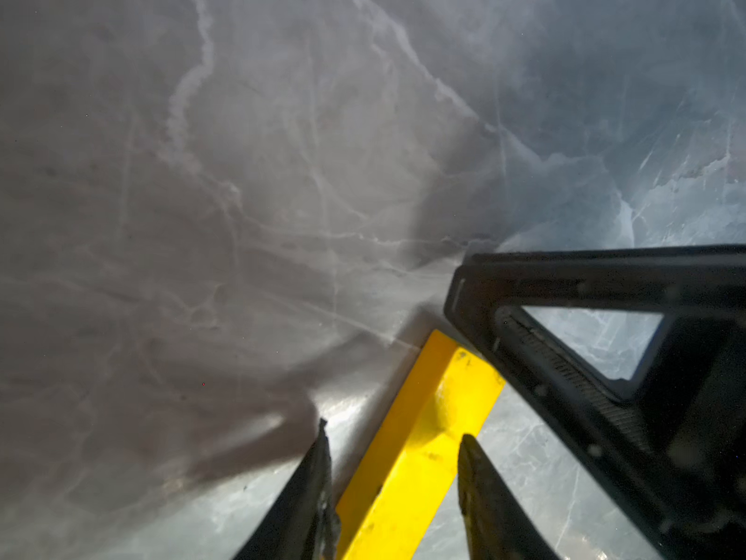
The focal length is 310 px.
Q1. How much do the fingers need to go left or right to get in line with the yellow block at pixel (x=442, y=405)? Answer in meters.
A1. Right: 0.014 meters

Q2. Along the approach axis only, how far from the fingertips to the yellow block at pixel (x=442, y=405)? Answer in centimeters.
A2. About 1.0 centimeters

